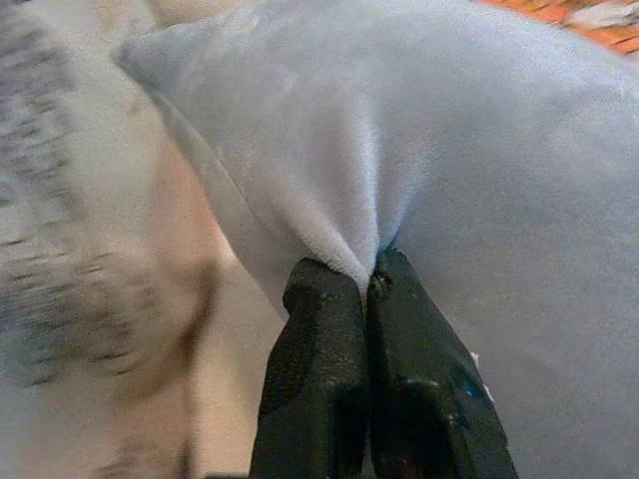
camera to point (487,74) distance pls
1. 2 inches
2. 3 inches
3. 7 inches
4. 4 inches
4
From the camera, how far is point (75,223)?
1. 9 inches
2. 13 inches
1
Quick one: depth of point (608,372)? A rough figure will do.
3 inches.
